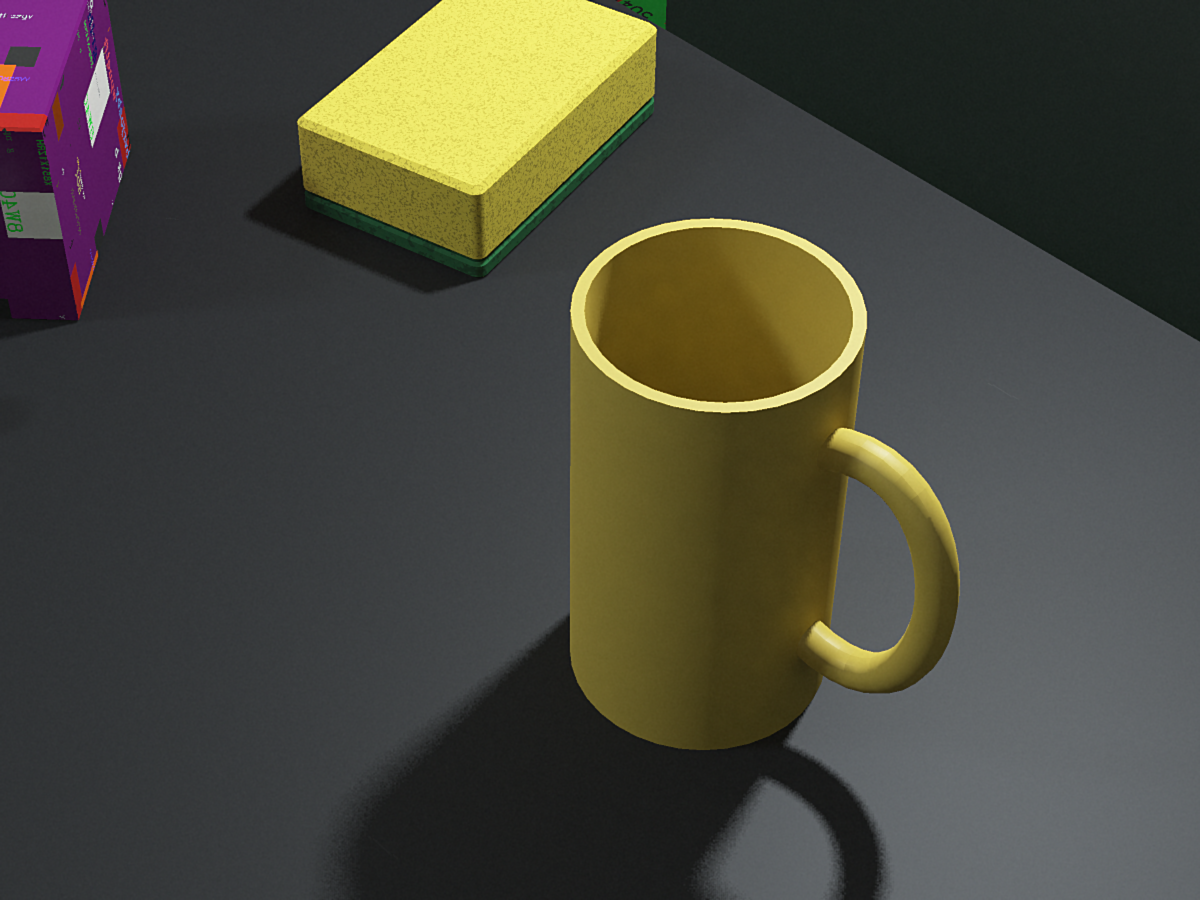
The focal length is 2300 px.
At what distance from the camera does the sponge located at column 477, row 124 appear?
roughly 27.4 inches
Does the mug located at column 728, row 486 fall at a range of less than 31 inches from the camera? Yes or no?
yes
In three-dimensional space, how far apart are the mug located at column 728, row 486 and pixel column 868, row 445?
roughly 1.3 inches
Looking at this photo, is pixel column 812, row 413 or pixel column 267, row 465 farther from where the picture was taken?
pixel column 267, row 465
